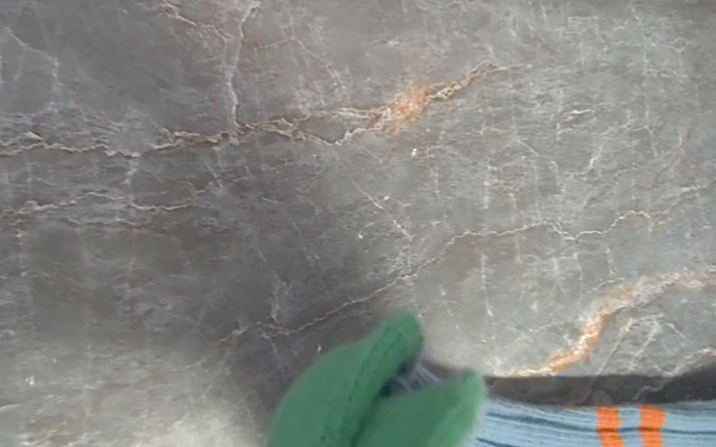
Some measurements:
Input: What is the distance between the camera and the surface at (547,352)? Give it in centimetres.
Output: 19.8 centimetres.
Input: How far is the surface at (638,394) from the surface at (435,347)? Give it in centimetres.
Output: 9.5 centimetres.
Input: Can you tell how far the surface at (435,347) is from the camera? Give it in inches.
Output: 7.2 inches.
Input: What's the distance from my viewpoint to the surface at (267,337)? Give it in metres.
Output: 0.161 metres.
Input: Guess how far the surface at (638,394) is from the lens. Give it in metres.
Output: 0.213 metres.
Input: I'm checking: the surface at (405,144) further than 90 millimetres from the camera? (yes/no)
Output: Yes.
